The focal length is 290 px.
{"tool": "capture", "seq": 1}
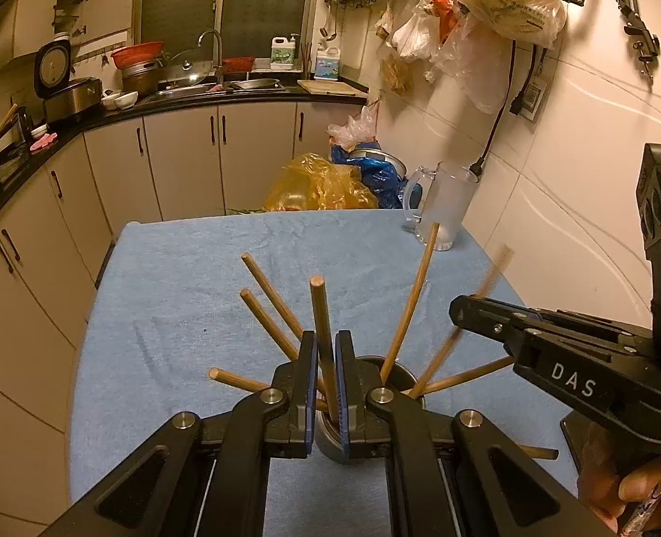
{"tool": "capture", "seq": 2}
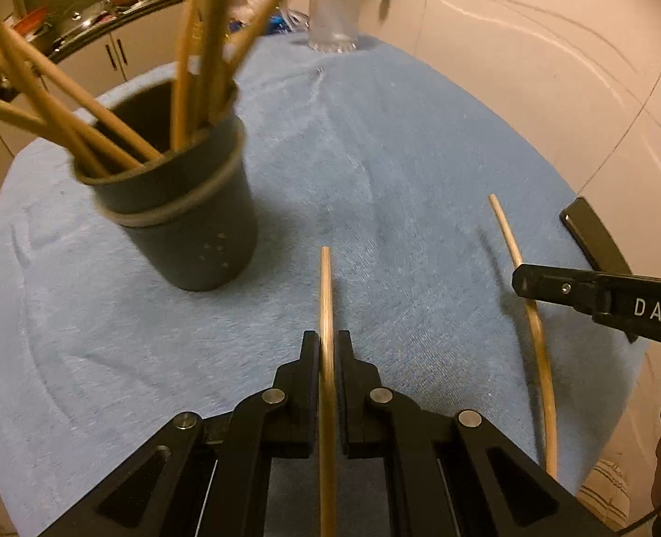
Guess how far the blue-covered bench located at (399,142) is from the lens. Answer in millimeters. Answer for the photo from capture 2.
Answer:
239
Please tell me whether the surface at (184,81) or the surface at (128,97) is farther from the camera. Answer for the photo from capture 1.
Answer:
surface at (184,81)
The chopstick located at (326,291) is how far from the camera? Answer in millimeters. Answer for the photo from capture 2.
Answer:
142
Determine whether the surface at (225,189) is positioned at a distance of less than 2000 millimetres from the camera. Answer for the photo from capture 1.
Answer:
Yes.
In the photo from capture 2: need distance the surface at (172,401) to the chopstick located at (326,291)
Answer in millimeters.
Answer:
107
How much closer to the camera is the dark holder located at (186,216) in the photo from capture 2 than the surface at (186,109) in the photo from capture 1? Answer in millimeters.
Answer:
905
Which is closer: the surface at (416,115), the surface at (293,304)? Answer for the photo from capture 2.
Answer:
surface at (293,304)
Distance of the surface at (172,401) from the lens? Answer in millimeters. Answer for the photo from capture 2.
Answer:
130
